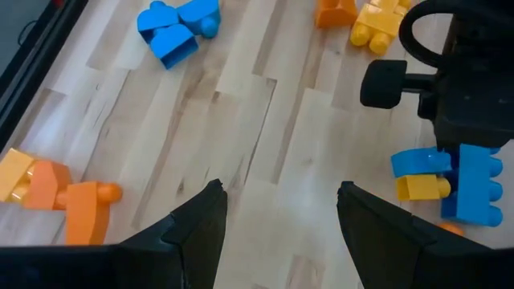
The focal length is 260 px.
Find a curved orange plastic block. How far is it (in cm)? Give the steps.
Location: (50, 181)
Edge pixels: (42, 209), (55, 162)
Size in the image = √((55 - 42)² + (209 - 162)²) = 49 px
True size ≈ 6.1 cm
Depth = focal length · true size / size in the image = 260 · 6.1 / 49 = 32.4 cm
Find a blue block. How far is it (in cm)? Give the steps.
Location: (197, 14)
Edge pixels: (181, 19), (220, 19)
Size in the image = 220 - 181 = 39 px
True size ≈ 6.1 cm
Depth = focal length · true size / size in the image = 260 · 6.1 / 39 = 40.7 cm
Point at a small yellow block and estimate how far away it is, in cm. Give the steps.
Location: (418, 187)
Edge pixels: (423, 174), (424, 199)
Size in the image = √((424 - 423)² + (199 - 174)²) = 25 px
True size ≈ 3.1 cm
Depth = focal length · true size / size in the image = 260 · 3.1 / 25 = 32.2 cm
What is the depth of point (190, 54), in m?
0.42
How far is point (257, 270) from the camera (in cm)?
33.1
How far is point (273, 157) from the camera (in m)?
0.37
